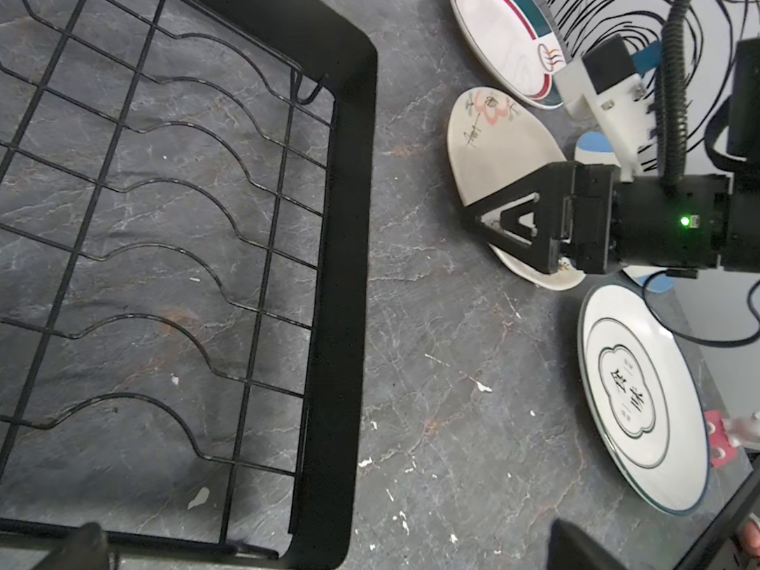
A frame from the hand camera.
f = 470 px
The black dish rack at (20, 120), left or right of the fingertips, and how much? A rough figure will do.
=> left by 148 millimeters
Measure how far the black dish rack at (20, 120) sits above or below the gripper's centerline in the wrist view. A rough figure will do.
=> up by 48 millimeters
How far in the gripper's pointing direction does the black dish rack at (20, 120) lie beyond the fingertips? A rough figure will do.
=> 176 millimeters
